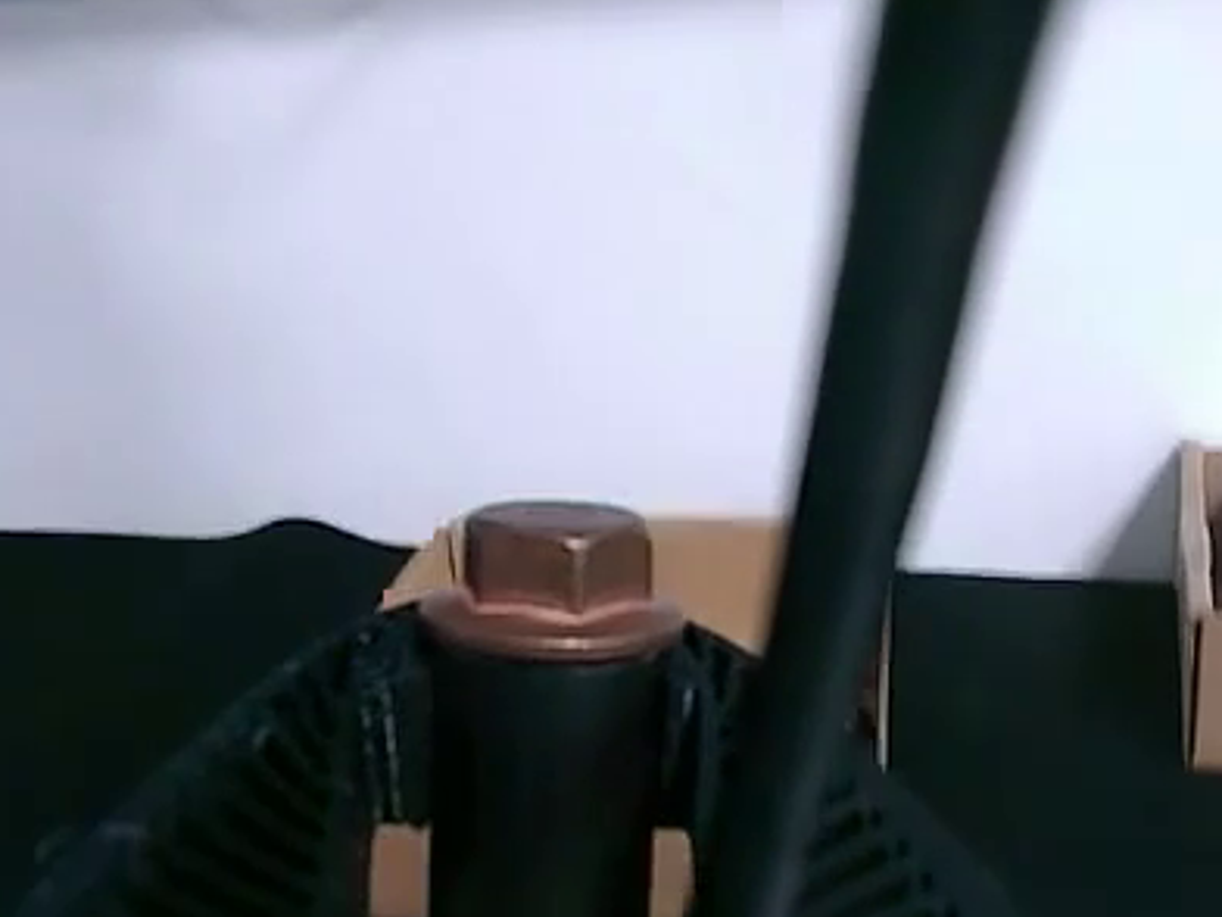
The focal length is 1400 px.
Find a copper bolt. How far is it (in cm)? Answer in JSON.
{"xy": [559, 572], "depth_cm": 10.8}
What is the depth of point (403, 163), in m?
0.502
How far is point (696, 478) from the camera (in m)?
0.525
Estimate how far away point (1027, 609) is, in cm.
48.6
